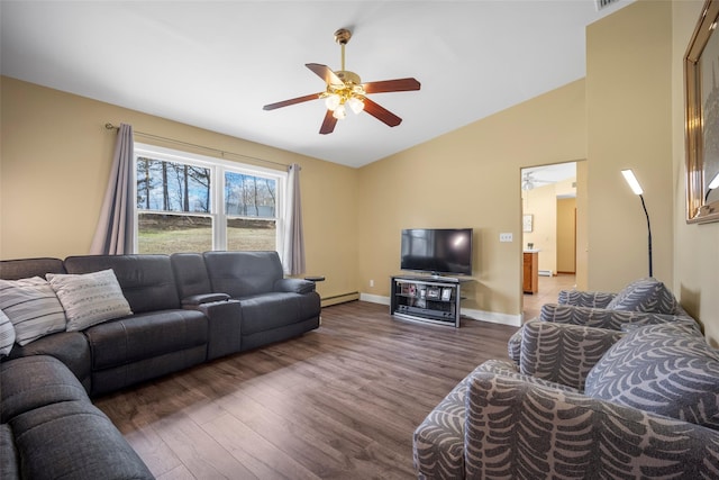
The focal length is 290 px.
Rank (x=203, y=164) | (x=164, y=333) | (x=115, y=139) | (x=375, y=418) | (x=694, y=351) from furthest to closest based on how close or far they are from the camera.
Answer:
(x=203, y=164), (x=115, y=139), (x=164, y=333), (x=375, y=418), (x=694, y=351)

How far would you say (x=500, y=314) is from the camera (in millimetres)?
4023

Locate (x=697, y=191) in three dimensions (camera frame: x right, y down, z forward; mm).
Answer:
(1743, -249, 1513)

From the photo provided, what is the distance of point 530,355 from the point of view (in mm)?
1474

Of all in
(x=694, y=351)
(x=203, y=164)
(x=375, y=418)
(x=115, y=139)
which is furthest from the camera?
(x=203, y=164)

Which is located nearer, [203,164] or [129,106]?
[129,106]

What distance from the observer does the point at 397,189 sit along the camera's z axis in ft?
16.7

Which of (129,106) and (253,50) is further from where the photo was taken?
(129,106)

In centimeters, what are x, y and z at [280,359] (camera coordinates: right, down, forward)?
(-76, 114, 281)

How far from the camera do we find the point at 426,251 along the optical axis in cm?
446

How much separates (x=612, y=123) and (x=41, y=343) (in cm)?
466

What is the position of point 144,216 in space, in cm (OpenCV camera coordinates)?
(-241, -26, 328)

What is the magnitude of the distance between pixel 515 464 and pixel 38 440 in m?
1.49

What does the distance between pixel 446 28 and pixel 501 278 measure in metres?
3.03

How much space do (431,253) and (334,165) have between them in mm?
2311

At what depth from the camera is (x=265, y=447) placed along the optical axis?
1.60 metres

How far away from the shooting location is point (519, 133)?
3.86 metres

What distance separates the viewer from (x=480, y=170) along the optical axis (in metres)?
4.19

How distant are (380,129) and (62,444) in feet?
13.3

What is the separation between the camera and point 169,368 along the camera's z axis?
7.73 feet

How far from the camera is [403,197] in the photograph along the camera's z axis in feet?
16.4

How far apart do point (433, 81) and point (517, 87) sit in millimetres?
1107
